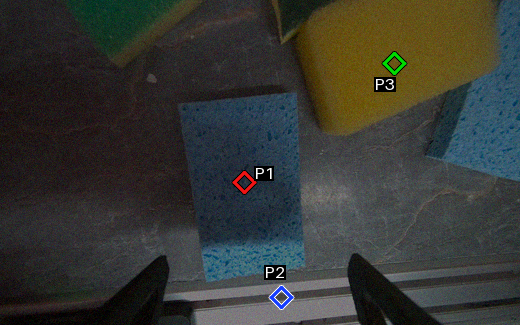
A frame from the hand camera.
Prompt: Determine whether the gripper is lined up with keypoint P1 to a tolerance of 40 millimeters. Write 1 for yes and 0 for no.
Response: 1

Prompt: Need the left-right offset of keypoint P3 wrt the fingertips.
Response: 82 millimeters to the right

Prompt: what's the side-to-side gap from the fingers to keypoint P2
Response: 21 millimeters to the right

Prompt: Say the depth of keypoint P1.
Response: around 127 millimeters

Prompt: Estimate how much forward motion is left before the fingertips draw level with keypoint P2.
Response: around 31 millimeters

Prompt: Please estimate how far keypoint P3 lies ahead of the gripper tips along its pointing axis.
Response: around 61 millimeters

